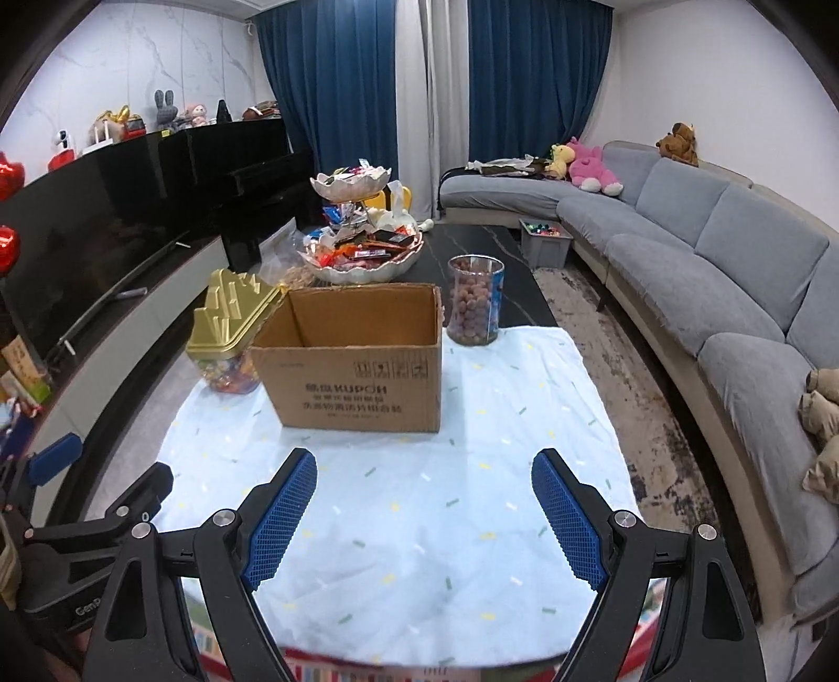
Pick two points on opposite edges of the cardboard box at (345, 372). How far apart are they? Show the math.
True size: about 20.5 cm
Edge pixels: (344, 429), (347, 287)
Size in pixels = sqrt((347 - 344)^2 + (429 - 287)^2) = 142 px
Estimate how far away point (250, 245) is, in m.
1.919
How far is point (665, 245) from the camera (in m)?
1.014
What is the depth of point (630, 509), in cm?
31.8
